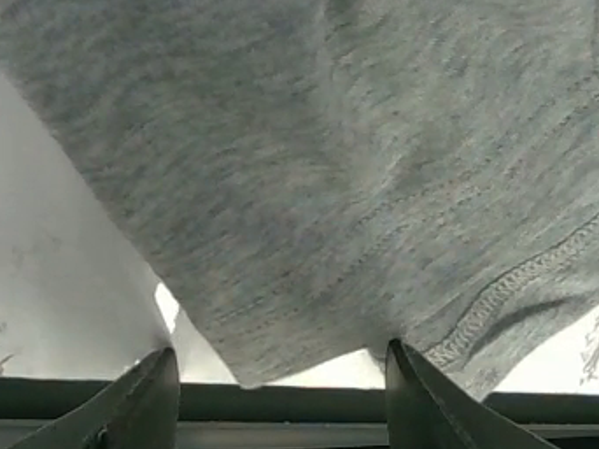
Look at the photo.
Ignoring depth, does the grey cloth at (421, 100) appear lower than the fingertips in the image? No
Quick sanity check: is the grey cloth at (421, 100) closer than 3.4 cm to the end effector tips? No
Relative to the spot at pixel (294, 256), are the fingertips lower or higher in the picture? Lower
